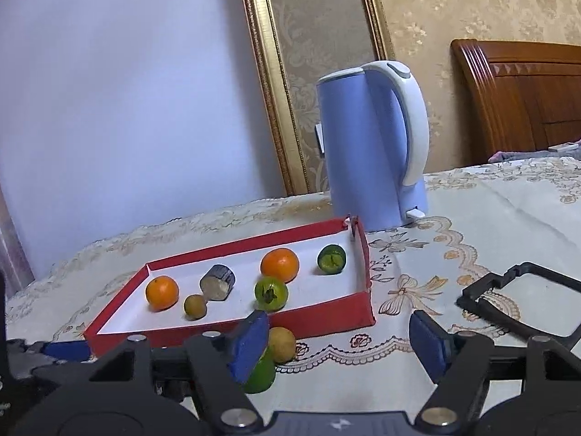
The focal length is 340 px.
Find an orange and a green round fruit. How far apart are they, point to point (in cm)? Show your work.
Orange: at (281, 263), depth ≈ 37.8 cm
Green round fruit: at (261, 379), depth ≈ 23.3 cm
Offset across the image ≈ 7.5 cm
Depth offset = 37.8 - 23.3 = 14.5 cm
Total distance = √(offset across the image² + depth offset²) = √(7.5² + 14.5²) = 16.3 cm
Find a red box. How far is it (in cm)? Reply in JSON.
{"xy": [339, 307], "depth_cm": 27.4}
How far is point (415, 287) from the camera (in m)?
0.327
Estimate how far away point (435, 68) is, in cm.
101.7
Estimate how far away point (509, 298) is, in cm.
27.2
